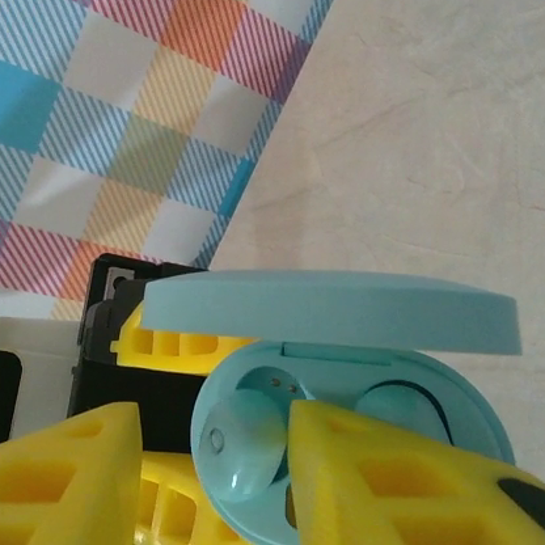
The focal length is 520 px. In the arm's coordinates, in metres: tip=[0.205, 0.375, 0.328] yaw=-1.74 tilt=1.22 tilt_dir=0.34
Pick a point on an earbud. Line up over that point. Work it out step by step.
Earbud: pixel (239, 457)
Going straight down, the gripper lands at: (226, 429)
Gap right in the picture ≈ 0.001 m
Gap up in the picture ≈ -0.005 m
Picture right, in the arm's axes = (cos(yaw), sin(yaw)) = (cos(-1.74), sin(-1.74)) = (-0.168, -0.986)
Picture up, in the arm's axes = (-sin(yaw), cos(yaw)) = (0.986, -0.168)
Move = gap right × picture right + gap up × picture up = 0.001 × (-0.168, -0.986) + (-0.005) × (0.986, -0.168) = (-0.005, 0.000) m
New position = tip + move = (0.205, 0.375) + (-0.005, 0.000) = (0.200, 0.375) m
Length of the move = √((-0.005)² + 0.000²) = 0.005 m
Lined up before moving (within 0.02 m)? 0.005 < 0.02, so yes
